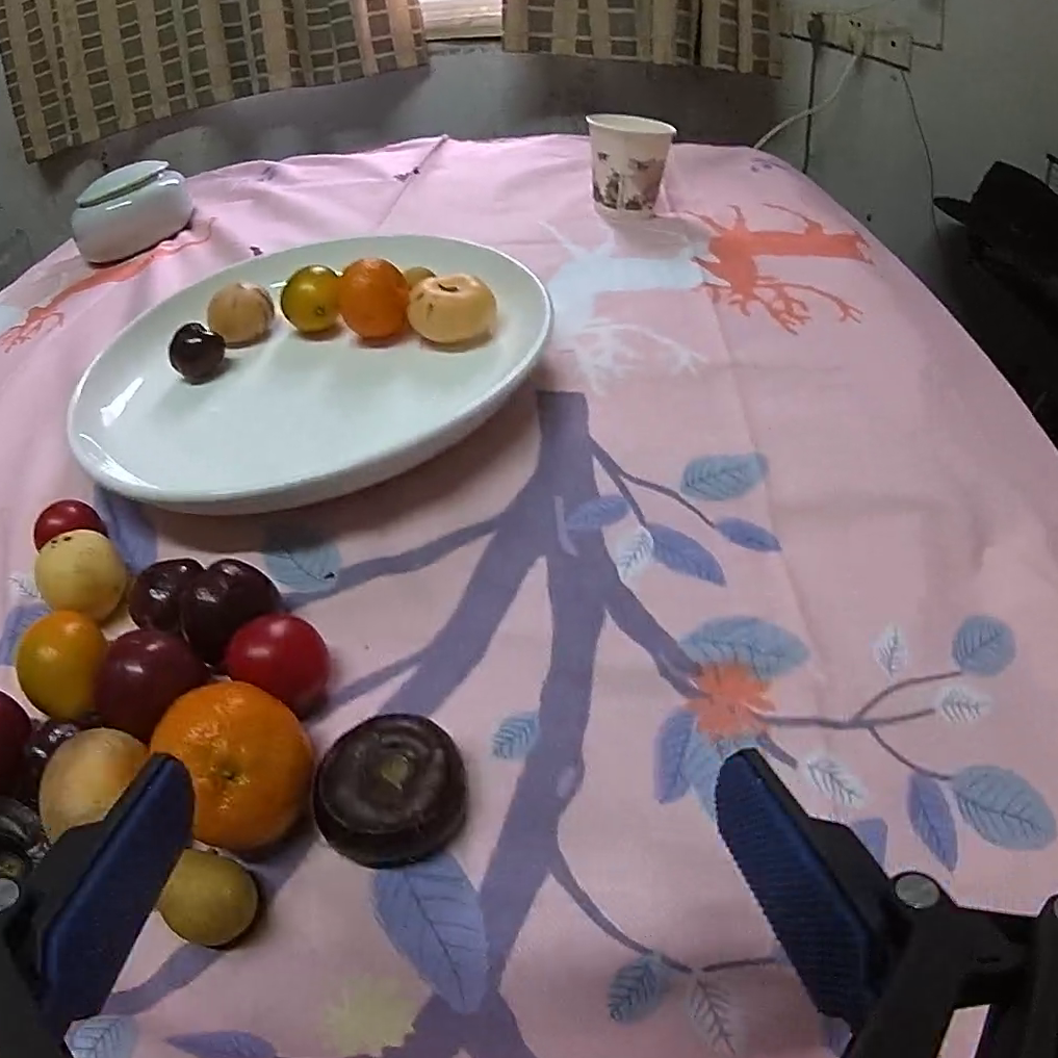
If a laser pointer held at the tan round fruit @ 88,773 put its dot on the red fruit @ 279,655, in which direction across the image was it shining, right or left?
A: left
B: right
B
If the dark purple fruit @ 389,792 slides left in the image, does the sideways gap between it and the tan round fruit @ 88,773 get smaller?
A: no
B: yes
B
